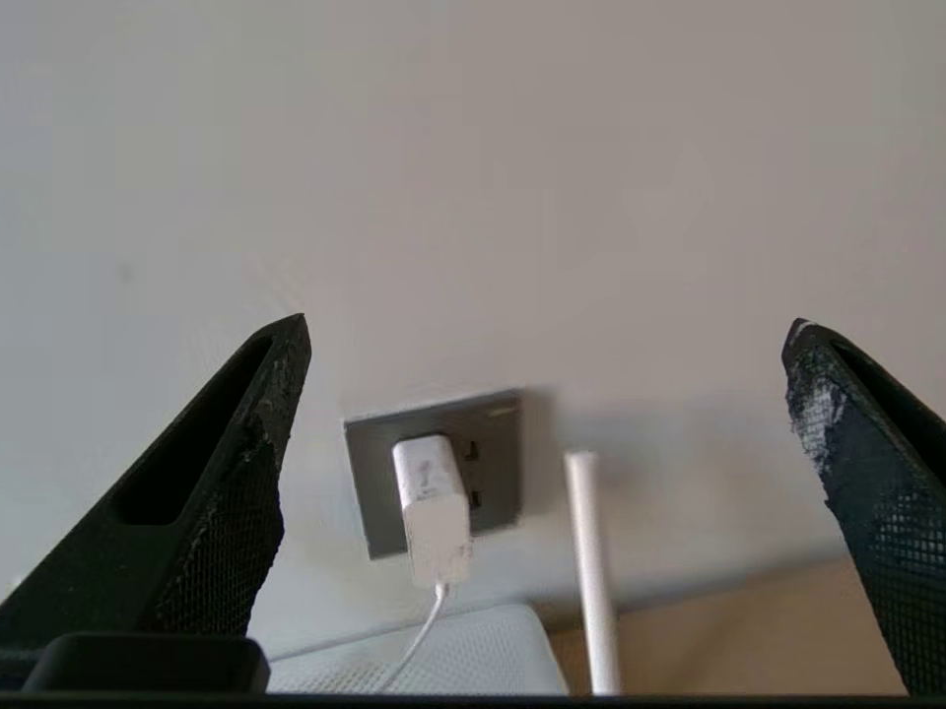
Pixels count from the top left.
What's the actual width across the white adapter?
A: 81 millimeters
B: 31 millimeters
C: 50 millimeters
D: 131 millimeters
B: 31 millimeters
